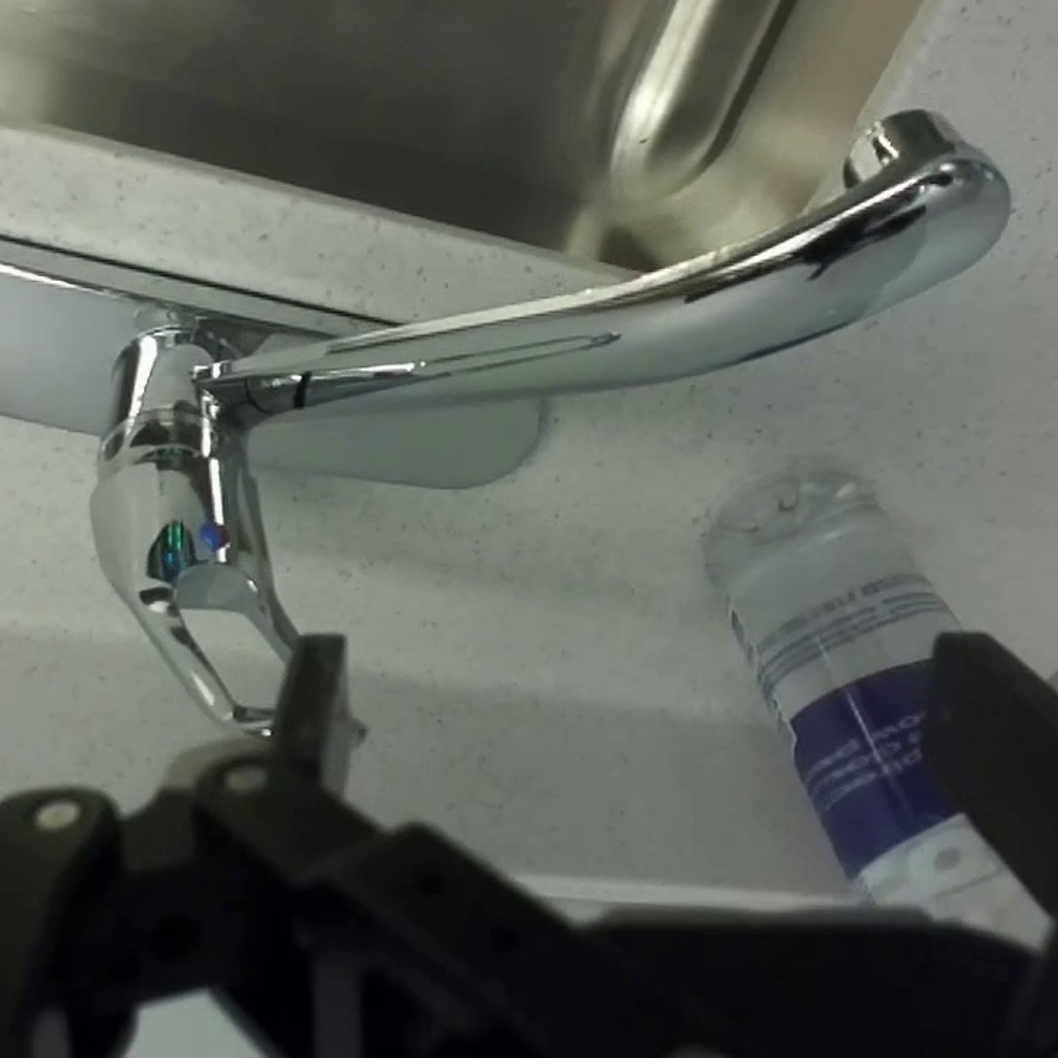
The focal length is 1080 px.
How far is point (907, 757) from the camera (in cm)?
37.1
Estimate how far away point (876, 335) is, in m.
0.398
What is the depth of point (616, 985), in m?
0.077
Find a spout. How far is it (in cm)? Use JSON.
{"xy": [769, 291], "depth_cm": 21.3}
